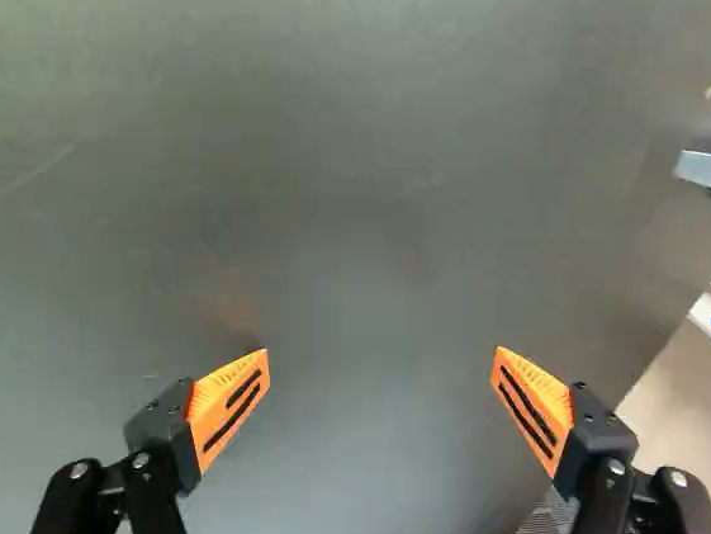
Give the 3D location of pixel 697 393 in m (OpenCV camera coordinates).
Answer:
(0.844, 0.311, 0.659)

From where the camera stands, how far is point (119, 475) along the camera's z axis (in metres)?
0.10

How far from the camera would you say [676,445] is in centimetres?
69.1

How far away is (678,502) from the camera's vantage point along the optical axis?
7.9 centimetres

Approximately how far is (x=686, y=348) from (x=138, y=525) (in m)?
1.10

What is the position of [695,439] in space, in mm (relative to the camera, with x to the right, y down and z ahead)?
(839, 424, 649)

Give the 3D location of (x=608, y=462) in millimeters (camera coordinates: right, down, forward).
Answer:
(88, 67, 94)

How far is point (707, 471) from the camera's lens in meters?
0.61

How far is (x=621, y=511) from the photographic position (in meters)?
0.08

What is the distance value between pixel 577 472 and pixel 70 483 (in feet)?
0.56

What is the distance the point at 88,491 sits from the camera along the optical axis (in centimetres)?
9.3

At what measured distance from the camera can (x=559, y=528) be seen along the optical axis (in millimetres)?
765

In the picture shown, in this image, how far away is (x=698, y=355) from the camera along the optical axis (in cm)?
66.8

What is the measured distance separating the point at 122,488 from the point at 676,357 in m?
1.13

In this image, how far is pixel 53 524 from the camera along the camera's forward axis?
3.25 inches
